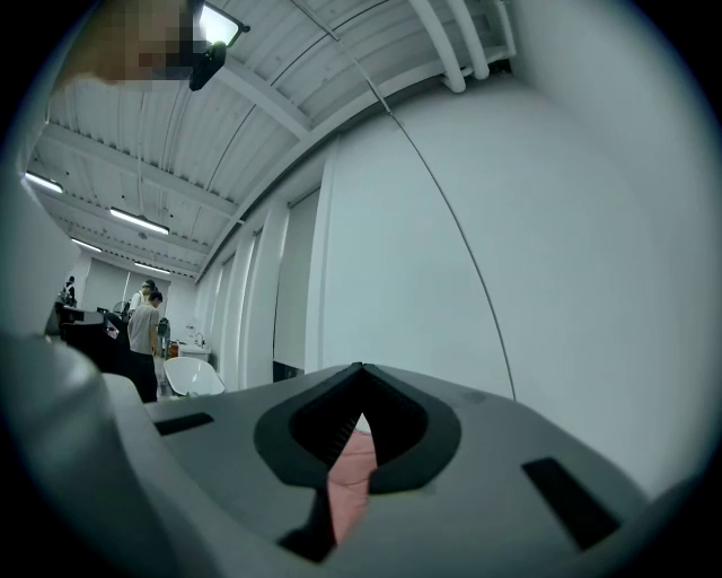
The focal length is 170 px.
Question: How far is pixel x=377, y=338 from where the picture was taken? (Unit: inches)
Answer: About 24.1 inches

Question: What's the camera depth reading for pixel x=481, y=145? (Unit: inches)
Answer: About 20.2 inches

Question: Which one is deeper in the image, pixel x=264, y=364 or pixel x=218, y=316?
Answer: Pixel x=218, y=316

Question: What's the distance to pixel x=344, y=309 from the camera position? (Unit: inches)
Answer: About 28.8 inches

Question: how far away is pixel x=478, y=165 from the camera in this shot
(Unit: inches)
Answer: About 20.1 inches

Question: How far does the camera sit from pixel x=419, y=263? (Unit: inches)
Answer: About 22.9 inches

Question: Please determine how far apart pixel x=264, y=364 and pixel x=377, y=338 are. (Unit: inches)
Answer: About 48.4 inches

